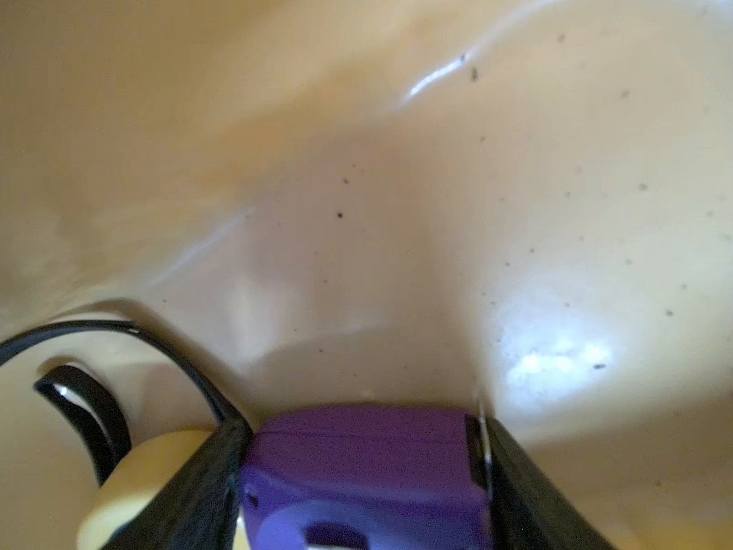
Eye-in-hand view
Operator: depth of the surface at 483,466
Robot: About 0.081 m
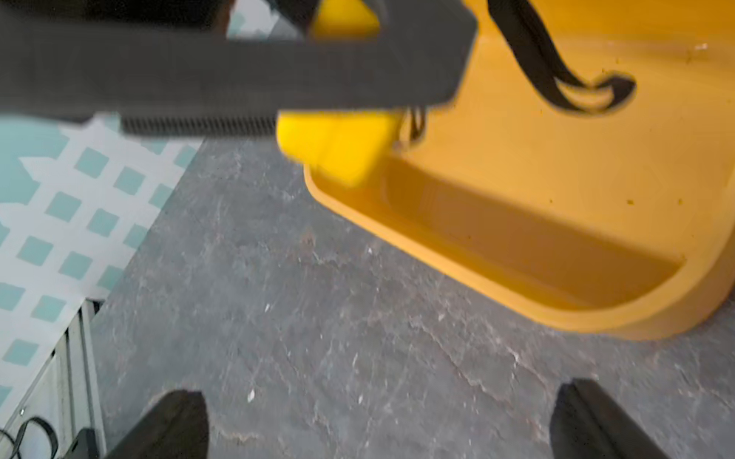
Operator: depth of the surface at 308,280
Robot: About 0.381 m
